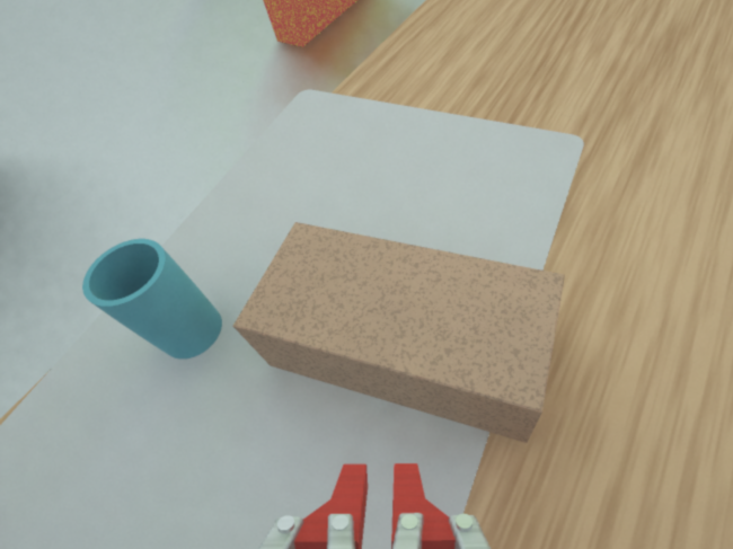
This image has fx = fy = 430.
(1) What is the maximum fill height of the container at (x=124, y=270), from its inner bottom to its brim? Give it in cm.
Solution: 6.7 cm
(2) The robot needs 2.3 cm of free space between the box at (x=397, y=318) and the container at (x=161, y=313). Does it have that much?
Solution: yes
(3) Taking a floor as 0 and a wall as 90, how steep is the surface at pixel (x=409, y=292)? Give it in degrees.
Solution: 0 deg
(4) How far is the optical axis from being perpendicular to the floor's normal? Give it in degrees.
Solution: 54 deg
